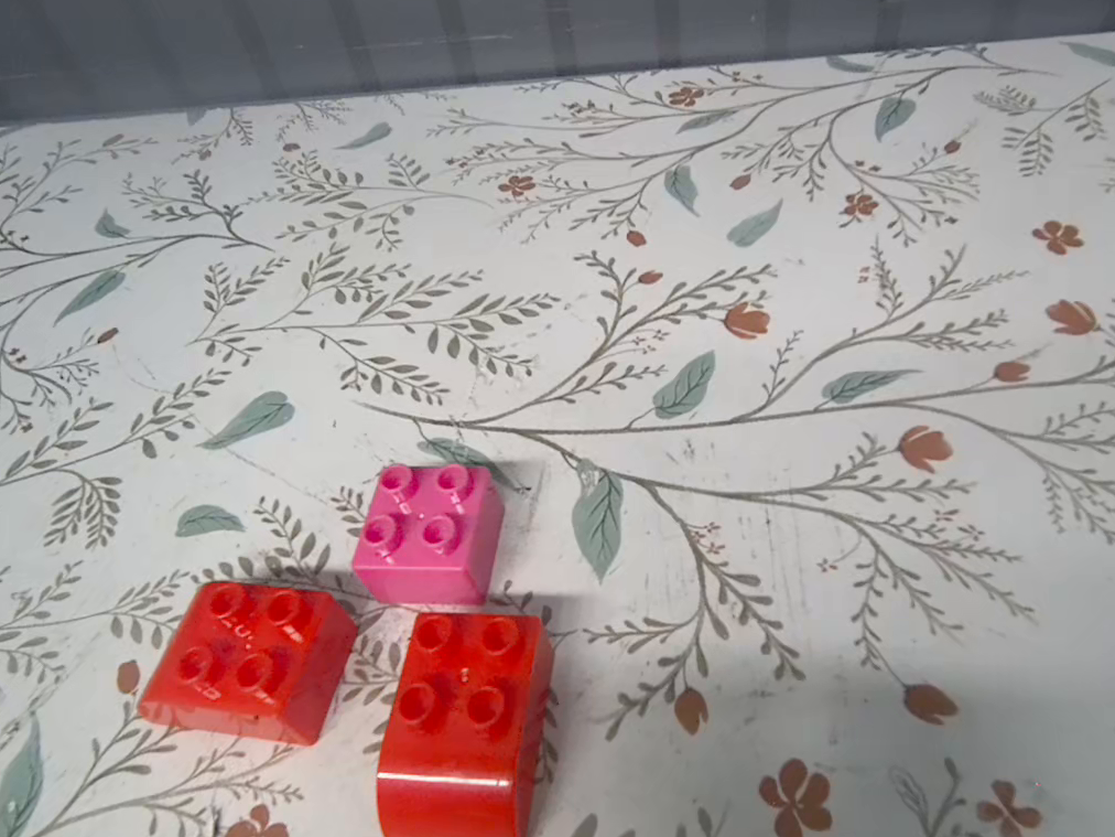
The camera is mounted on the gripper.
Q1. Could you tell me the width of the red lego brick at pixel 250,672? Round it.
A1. About 4 cm.

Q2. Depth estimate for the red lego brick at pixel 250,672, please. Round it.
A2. Looks like 18 cm.

